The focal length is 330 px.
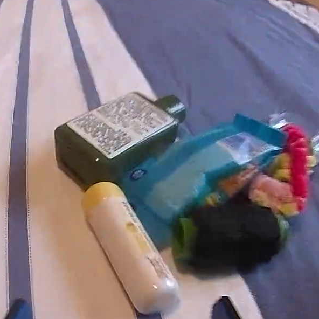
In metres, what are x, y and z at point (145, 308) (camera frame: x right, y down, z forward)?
(-0.005, 0.056, 0.116)

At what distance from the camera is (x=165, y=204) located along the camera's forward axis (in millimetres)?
147

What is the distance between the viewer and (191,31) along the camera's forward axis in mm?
385

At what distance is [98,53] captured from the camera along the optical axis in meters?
0.303

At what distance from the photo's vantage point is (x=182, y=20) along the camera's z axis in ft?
1.371

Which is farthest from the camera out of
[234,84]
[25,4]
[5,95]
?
[25,4]

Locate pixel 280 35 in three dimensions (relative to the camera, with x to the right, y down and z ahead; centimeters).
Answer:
(19.0, -19.9, 47.1)

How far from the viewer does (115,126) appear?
0.566ft

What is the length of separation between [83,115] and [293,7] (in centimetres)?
78.9

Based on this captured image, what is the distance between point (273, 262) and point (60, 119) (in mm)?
157

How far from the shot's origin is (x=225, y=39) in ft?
1.255

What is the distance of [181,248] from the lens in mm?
134

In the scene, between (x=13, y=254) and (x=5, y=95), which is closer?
(x=13, y=254)

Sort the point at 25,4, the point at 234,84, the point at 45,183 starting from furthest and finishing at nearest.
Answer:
the point at 25,4
the point at 234,84
the point at 45,183

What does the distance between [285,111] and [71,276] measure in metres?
0.218

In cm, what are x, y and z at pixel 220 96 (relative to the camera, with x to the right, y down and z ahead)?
(4.9, -5.2, 26.5)

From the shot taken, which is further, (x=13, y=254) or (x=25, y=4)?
(x=25, y=4)

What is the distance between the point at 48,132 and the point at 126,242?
0.106m

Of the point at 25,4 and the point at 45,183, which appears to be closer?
the point at 45,183

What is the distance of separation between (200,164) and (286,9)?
2.323 ft

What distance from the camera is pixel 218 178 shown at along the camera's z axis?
158 mm

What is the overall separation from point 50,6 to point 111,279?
0.426 m

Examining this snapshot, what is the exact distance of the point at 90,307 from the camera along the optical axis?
0.121 m
